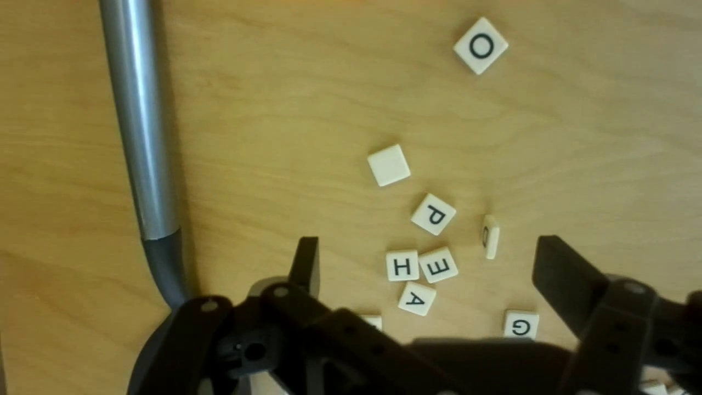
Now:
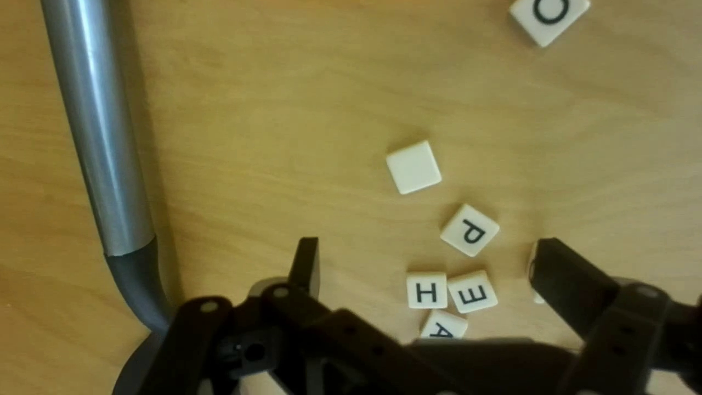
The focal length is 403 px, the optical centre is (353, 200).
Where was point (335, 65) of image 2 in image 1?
[327, 87]
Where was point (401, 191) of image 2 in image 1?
[380, 184]
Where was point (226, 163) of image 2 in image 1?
[239, 165]
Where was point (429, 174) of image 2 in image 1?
[400, 170]
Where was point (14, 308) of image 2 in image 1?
[42, 299]
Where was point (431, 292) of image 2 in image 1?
[405, 266]
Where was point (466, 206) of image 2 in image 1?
[430, 195]
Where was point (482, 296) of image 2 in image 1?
[446, 267]
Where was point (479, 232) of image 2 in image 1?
[441, 215]
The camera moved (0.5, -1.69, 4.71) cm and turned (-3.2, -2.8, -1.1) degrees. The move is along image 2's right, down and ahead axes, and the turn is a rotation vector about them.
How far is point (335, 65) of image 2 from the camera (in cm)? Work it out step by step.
Same point in image 1: (327, 87)
Lens distortion: small
Without the rotation = (327, 87) rotated by (3.2, 2.8, 1.1) degrees = (349, 62)
Disparity in x = 349 - 335 = 14 px
Pixels from centre = 349 - 353 = -4 px
Depth = (focal length * move right - pixels from centre * move ahead) / disparity = (403 * 0.5 - (-4) * 4.71) / 14 = (201.5 - (-18.84)) / 14 = 220.34 / 14 = 15.7 cm
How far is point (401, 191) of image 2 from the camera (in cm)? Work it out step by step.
Same point in image 1: (380, 184)
Lens distortion: small
Without the rotation = (380, 184) rotated by (3.2, 2.8, 1.1) degrees = (401, 162)
Disparity in y = 162 - 191 = -29 px
Pixels from centre = 162 - 200 = -38 px
Depth = (focal length * move down - pixels from centre * move ahead) / disparity = (403 * (-1.69) - (-38) * 4.71) / (-29) = (-681.07 - (-178.98)) / (-29) = -502.09 / (-29) = 17.3 cm
